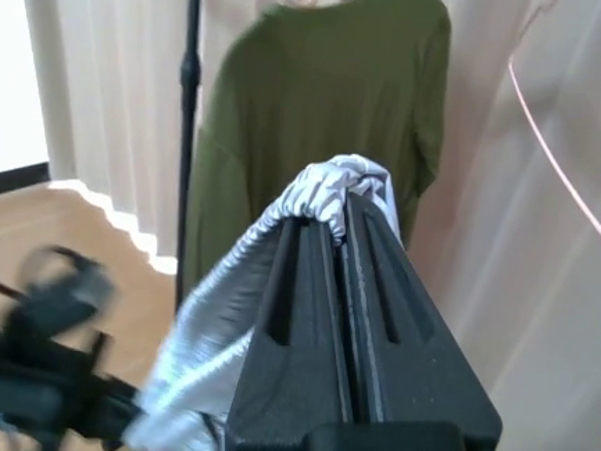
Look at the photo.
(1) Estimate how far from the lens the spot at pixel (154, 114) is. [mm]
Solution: 1021 mm
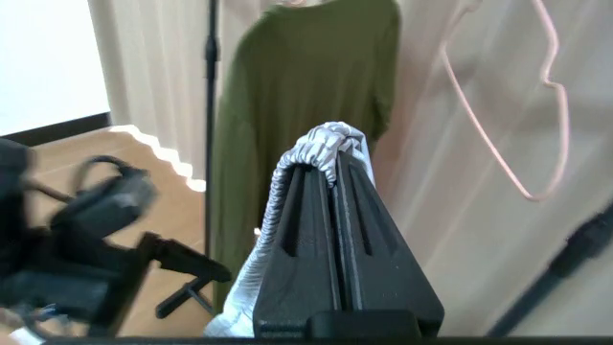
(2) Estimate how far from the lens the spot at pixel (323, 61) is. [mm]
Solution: 419 mm
